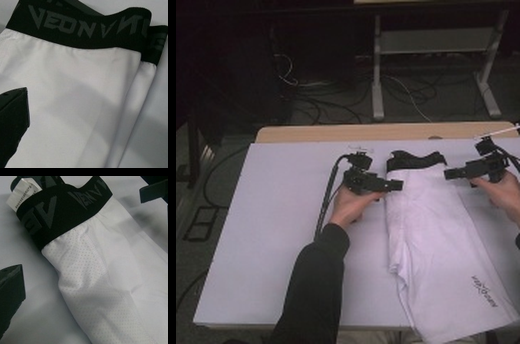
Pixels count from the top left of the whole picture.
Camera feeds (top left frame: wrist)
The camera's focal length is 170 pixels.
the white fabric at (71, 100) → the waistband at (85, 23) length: 7.2 centimetres.
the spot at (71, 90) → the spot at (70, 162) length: 5.9 centimetres.
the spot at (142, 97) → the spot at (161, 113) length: 1.8 centimetres.
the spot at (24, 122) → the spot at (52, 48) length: 9.6 centimetres.
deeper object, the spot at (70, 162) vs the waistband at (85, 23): The waistband at (85, 23).
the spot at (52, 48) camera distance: 16.2 centimetres.
